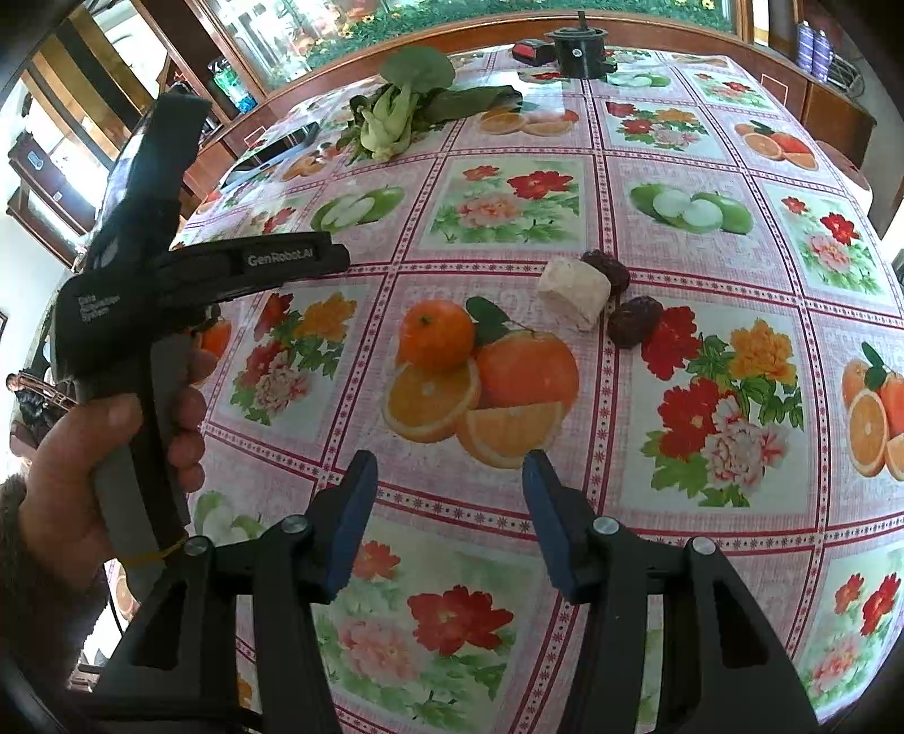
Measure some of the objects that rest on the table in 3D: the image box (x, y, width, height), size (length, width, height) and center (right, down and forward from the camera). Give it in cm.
- white food block: [537, 257, 74, 74], [3.0, 2.1, 2.6], [5.3, -3.0, 14.4] cm

